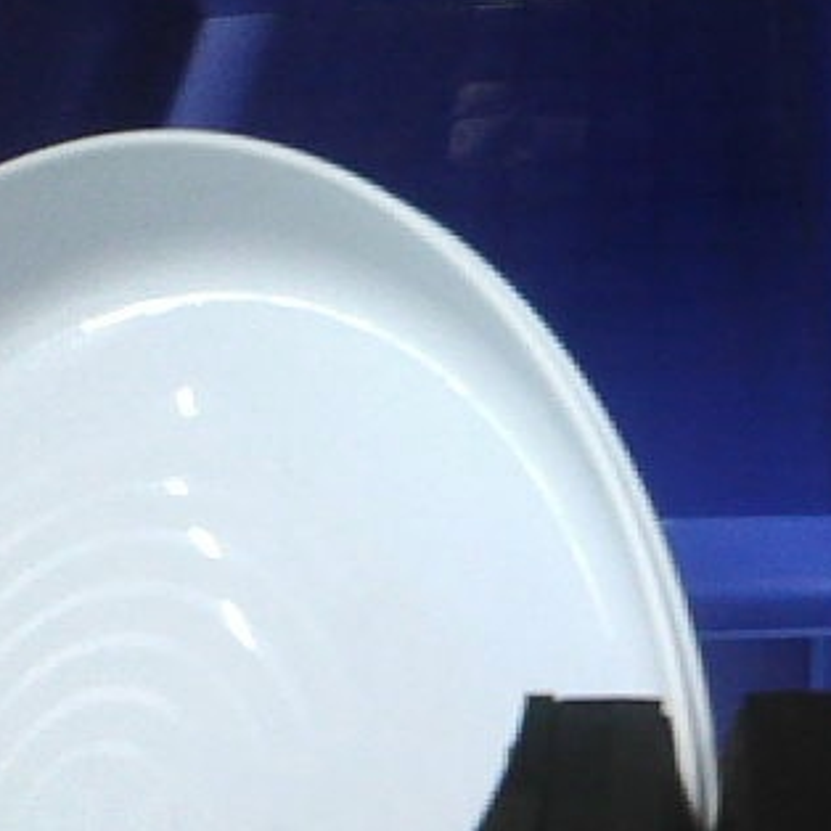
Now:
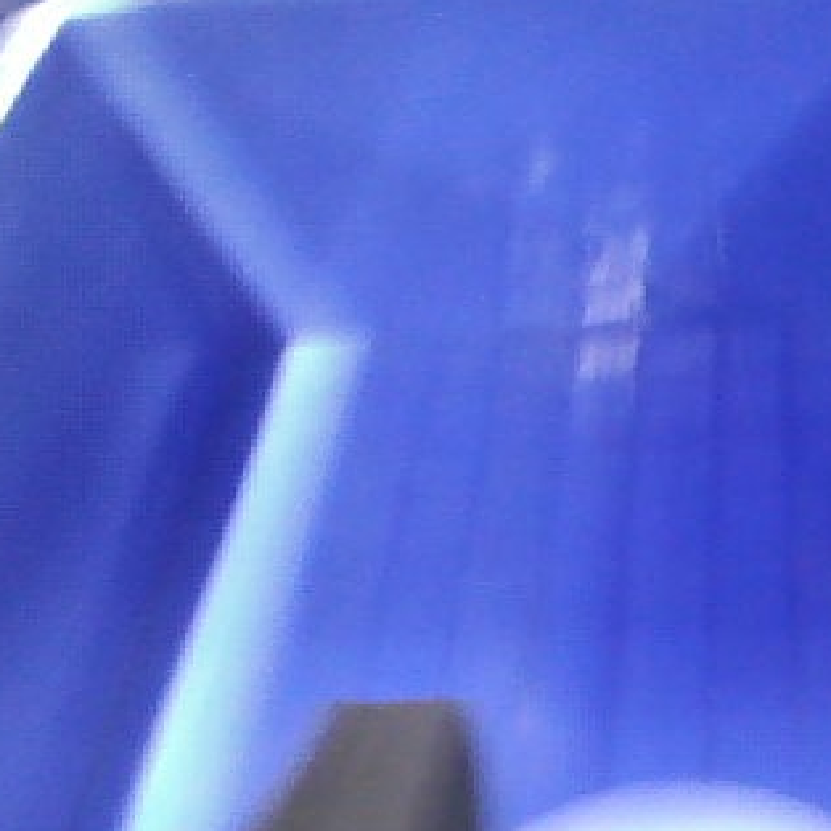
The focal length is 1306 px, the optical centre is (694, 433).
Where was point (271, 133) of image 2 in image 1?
out of view
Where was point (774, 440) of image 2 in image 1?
[638, 99]
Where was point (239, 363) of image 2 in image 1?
[161, 34]
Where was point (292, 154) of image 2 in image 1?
out of view
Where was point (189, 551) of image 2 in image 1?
hidden
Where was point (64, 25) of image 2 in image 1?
out of view
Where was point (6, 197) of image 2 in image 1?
out of view
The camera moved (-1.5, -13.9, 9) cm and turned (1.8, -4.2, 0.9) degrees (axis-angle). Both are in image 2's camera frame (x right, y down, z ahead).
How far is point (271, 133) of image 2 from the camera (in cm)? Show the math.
Same point in image 1: out of view, so can't triangulate
Depth ≈ 51.4 cm
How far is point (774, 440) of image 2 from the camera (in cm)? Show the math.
Same point in image 1: (638, 99)
Lens distortion: small
With the camera's turn undone = (638, 99) rotated by (-1.8, 4.2, -0.9) degrees = (729, 143)
Disparity in y = 143 - 440 = -297 px
Pixels from centre = 143 - 433 = -290 px
Depth = (focal length · move down - pixels from centre · move ahead) / disparity = (1306 · (-13.9) - (-290) · 9) / (-297) = (-18153.4 - (-2610)) / (-297) = -15543.4 / (-297) = 52.3 cm
